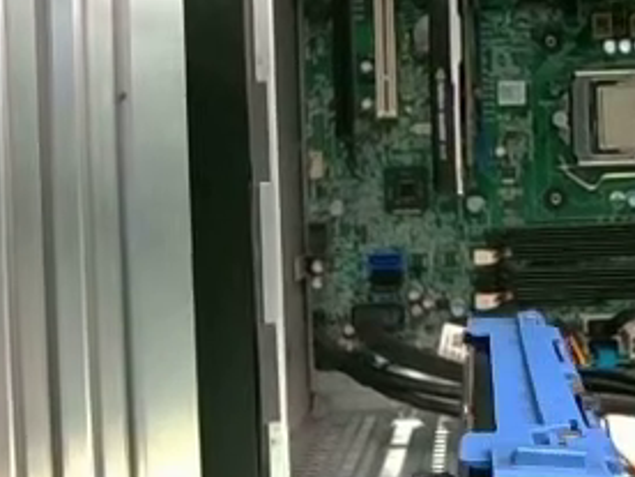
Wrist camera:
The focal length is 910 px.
I need the actual distance from the point at column 54, row 100 to the point at column 123, row 277, not the on-screen one.
[a] 9.6 cm
[b] 16.2 cm
a
I need the actual distance from the point at column 88, row 104 to the point at column 164, row 457, not the on-screen one.
[a] 29.1 cm
[b] 18.2 cm
b
I need the actual distance from the point at column 629, row 388 to the point at column 33, row 406, not the on-screen one.
[a] 30.1 cm
[b] 47.5 cm
a
How much farther from the viewer is the point at column 54, row 100 than the point at column 629, row 388?
[a] 11.7 cm
[b] 22.2 cm
a
Is the point at column 33, row 406 more distant from the camera than 90 cm?
[a] No
[b] Yes
a
Let me know the depth of the point at column 72, row 47.
[a] 31.2 cm
[b] 47.9 cm
b
how far away is the point at column 164, row 457 from the camera in this shot
[a] 49.0 cm
[b] 31.7 cm
a
Tell me how far into the scene the point at column 123, row 277 sits, measured from the camera.
[a] 48.6 cm
[b] 32.7 cm
a
